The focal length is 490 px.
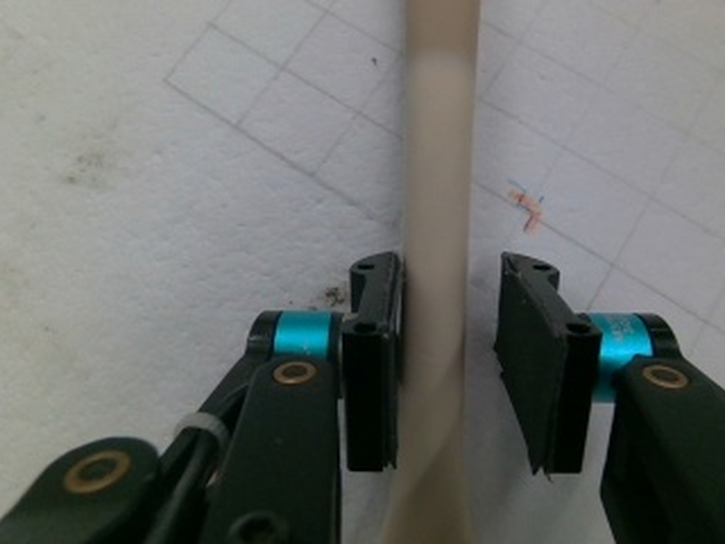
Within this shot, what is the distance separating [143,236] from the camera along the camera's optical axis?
123 mm

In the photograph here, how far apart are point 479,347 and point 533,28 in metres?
0.084

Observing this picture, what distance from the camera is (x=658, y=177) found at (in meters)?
0.112

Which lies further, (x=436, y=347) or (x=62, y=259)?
(x=62, y=259)

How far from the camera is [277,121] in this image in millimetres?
126

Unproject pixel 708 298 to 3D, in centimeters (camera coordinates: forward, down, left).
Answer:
(10.6, 0.6, -7.9)

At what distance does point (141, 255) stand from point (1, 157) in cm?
4.7

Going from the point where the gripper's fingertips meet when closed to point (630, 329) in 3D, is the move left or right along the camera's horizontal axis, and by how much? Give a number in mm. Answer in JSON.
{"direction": "right", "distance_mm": 24}

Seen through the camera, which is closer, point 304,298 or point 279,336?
point 279,336

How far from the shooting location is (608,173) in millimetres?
114

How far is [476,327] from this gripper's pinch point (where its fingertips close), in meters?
0.009

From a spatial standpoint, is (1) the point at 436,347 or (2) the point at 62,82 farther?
(2) the point at 62,82

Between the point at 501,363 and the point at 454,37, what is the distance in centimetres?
6.5

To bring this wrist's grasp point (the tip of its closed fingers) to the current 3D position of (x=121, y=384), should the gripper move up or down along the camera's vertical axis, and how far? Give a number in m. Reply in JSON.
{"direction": "down", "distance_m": 0.018}

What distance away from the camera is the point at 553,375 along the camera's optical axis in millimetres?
70

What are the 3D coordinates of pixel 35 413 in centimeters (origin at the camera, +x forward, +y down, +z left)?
(11.7, 3.2, 7.4)

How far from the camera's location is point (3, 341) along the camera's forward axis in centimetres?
12.1

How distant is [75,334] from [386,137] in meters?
0.087

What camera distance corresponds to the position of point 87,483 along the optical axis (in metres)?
0.051

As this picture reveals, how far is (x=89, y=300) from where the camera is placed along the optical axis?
4.76 inches

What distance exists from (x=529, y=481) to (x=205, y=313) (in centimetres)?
8.1

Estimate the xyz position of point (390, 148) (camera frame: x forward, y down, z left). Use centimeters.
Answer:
(12.1, -3.0, -0.7)

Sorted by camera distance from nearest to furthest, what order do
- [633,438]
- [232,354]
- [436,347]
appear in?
[633,438] → [436,347] → [232,354]

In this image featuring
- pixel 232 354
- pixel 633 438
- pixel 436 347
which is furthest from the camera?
pixel 232 354

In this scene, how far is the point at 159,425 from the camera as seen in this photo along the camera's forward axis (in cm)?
11.3

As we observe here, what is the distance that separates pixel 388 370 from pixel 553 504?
6.0 cm

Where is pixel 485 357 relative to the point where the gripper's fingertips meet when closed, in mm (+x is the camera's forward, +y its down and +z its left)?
(-4, 12, -9)
